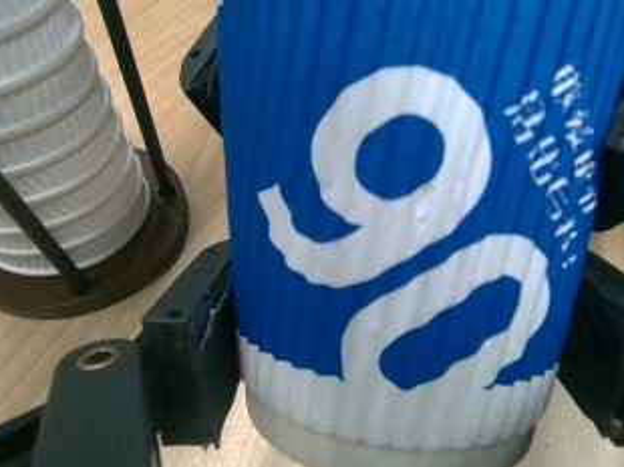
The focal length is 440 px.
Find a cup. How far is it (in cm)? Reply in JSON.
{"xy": [419, 111], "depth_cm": 5.0}
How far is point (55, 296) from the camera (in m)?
0.19
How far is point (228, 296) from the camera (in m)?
0.08
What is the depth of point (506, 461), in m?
0.07
